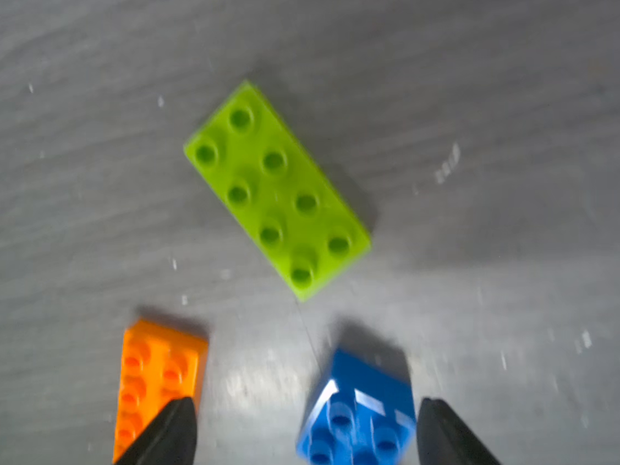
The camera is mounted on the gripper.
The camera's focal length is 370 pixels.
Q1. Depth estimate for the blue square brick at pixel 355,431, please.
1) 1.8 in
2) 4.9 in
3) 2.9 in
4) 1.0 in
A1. 2

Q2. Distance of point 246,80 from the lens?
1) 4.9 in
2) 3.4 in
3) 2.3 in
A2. 1

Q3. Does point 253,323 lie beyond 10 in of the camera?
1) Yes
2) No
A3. 2

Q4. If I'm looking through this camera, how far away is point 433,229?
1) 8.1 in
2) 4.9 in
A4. 2

